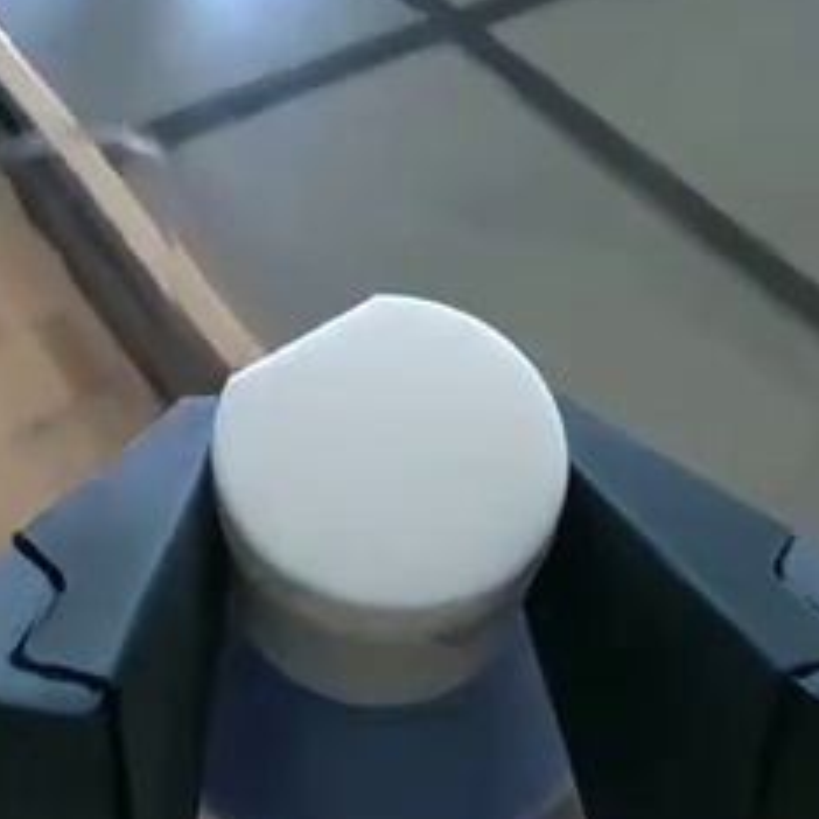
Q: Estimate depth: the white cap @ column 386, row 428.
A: 9.1 cm
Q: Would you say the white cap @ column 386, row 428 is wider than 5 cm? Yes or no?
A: No
